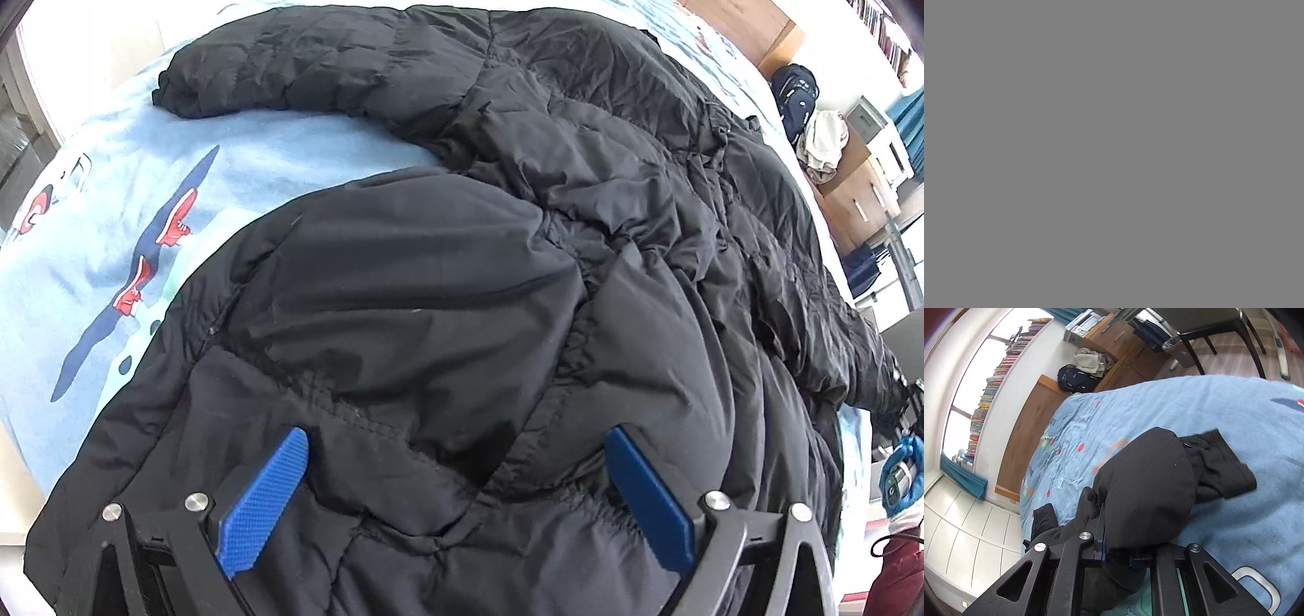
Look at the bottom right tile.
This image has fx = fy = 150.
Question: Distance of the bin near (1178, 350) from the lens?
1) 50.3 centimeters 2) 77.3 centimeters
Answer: 2) 77.3 centimeters

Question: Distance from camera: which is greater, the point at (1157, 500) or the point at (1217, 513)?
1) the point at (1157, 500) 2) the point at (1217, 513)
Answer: 2) the point at (1217, 513)

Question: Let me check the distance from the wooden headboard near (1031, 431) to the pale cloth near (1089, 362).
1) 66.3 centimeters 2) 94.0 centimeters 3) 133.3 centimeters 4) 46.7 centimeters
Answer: 2) 94.0 centimeters

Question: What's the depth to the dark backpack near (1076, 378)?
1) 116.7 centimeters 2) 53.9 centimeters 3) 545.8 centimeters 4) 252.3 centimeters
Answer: 1) 116.7 centimeters

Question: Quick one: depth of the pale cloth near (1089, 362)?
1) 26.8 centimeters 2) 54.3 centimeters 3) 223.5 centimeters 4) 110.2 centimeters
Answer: 4) 110.2 centimeters

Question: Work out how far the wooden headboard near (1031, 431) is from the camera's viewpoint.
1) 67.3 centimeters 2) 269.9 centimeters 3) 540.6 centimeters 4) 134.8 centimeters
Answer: 4) 134.8 centimeters

